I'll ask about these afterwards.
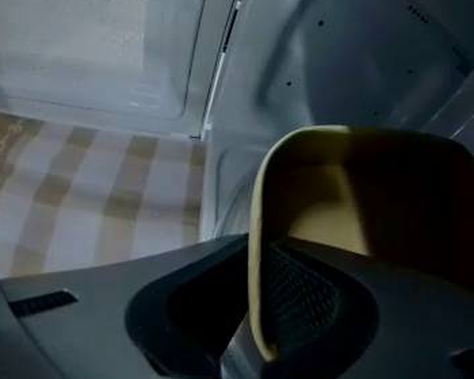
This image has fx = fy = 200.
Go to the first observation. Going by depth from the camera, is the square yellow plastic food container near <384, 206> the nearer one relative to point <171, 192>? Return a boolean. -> True
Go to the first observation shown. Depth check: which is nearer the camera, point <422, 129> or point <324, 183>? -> Point <324, 183>
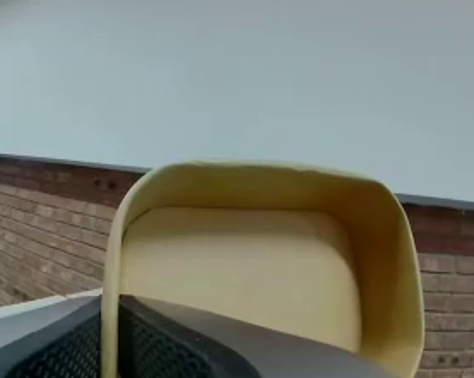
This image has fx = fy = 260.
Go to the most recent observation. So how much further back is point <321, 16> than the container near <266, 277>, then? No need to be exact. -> Around 744 millimeters
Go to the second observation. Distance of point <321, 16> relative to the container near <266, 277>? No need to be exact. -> Around 1054 millimeters
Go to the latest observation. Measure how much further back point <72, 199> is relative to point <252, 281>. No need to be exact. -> Around 806 millimeters
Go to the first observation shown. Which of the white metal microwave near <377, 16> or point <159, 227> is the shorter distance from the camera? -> The white metal microwave near <377, 16>
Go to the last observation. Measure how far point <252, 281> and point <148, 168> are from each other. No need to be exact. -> Around 736 millimeters
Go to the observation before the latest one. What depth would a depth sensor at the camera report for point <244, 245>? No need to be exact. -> Around 110 millimeters
